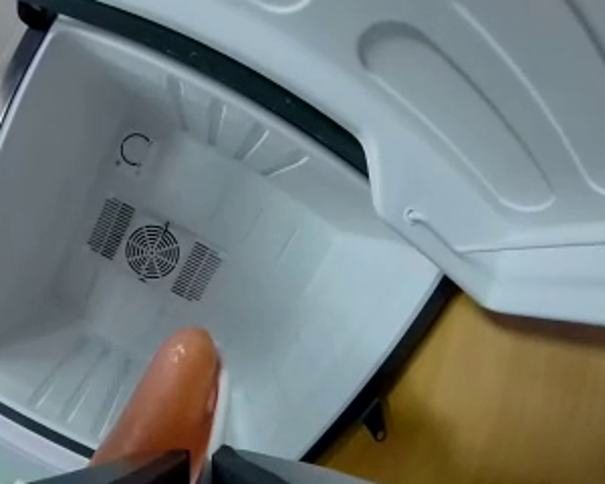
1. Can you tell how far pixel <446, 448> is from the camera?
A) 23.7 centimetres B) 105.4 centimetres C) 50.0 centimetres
A)
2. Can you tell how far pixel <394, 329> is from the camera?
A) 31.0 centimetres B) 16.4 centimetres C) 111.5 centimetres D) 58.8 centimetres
A)
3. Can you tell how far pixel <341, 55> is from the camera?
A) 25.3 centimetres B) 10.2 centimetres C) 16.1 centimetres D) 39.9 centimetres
C)
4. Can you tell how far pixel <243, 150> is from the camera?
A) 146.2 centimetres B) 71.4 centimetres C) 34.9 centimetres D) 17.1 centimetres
C)
